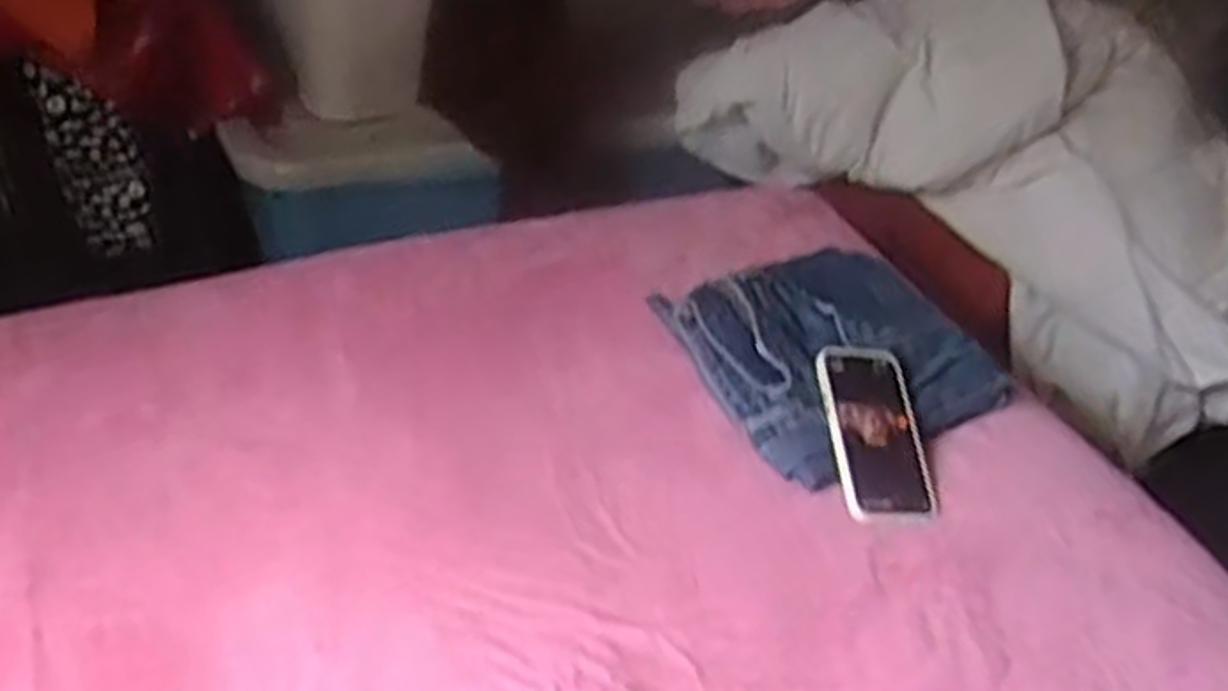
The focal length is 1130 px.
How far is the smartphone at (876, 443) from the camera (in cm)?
96.6
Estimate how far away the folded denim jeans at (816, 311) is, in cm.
105.2
